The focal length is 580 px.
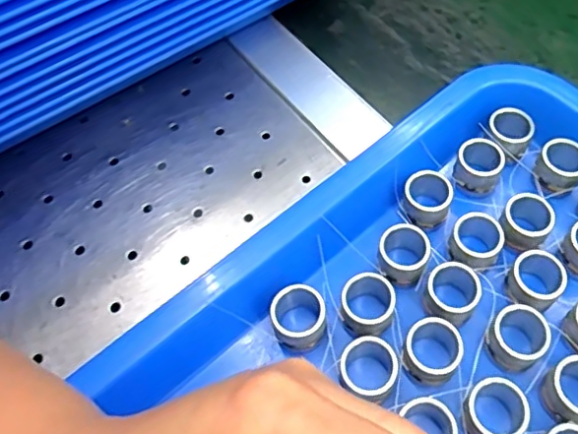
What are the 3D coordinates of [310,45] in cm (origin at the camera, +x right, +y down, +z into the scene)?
(1.5, -11.7, 38.7)

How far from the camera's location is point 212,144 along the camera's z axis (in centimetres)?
34.7

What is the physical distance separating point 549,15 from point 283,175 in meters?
0.239

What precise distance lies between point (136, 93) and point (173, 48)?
0.144 feet

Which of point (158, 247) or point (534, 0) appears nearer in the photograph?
point (158, 247)

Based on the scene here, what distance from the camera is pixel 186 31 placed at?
0.338 meters

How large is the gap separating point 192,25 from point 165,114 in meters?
0.057

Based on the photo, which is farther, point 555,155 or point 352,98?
point 352,98

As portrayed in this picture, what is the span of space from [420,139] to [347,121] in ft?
0.206

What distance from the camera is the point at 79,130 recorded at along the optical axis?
362 millimetres

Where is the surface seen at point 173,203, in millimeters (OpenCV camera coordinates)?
(-63, -9, 330)

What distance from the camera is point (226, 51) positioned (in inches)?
15.08

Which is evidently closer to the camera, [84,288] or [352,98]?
[84,288]

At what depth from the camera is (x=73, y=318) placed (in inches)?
11.99

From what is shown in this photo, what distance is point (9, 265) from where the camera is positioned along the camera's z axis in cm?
31.9

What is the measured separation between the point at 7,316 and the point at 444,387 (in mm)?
213

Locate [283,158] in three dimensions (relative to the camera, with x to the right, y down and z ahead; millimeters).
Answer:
(-3, -35, 340)

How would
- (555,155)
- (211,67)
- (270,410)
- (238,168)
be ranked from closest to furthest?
(270,410)
(555,155)
(238,168)
(211,67)

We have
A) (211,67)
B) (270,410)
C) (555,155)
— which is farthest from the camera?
(211,67)

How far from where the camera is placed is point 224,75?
0.373 meters

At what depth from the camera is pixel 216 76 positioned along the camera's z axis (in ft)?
1.223

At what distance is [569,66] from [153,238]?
29.2cm

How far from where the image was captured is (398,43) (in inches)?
15.43
